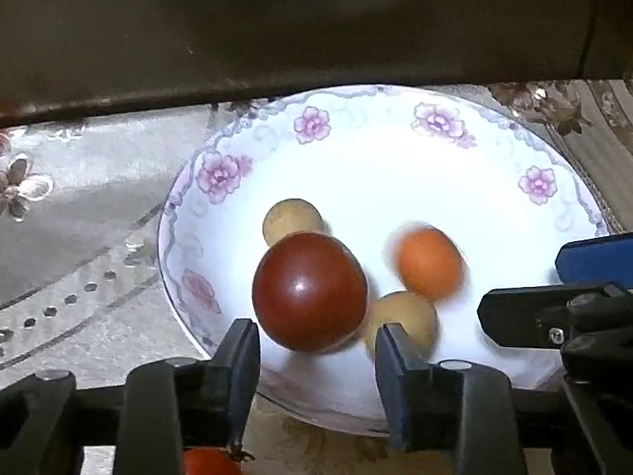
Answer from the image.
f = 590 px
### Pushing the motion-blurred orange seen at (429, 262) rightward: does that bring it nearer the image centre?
no

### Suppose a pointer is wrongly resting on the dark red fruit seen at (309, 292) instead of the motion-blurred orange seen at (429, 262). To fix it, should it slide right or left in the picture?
right

